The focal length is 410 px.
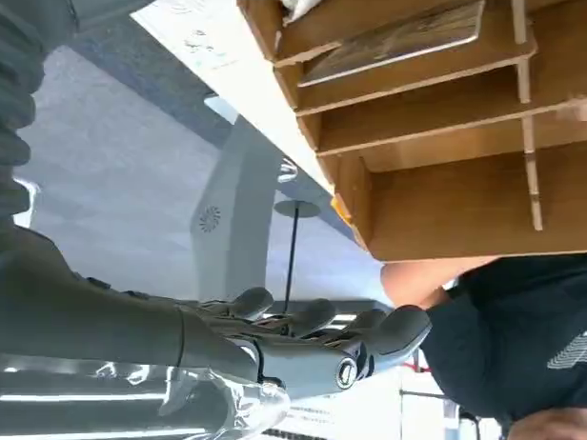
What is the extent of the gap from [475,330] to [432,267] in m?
0.174

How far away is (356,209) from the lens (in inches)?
10.06

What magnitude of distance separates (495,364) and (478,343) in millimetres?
43

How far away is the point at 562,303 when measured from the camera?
0.635 metres

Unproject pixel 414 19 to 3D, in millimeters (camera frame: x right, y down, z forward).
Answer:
(45, -75, 153)

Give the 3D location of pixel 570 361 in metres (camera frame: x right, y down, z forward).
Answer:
(0.431, 0.220, 0.623)

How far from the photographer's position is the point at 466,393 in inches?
26.73

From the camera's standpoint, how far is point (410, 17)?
0.156m

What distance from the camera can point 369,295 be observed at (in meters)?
5.193

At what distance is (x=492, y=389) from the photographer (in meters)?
0.658

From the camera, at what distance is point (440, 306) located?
2.150ft

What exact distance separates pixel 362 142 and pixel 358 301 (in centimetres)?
541.2

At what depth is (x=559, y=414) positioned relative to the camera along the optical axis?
622mm

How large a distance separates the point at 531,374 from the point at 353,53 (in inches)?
26.61

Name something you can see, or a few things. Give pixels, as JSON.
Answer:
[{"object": "card", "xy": [394, 39]}, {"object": "box", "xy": [472, 182]}]
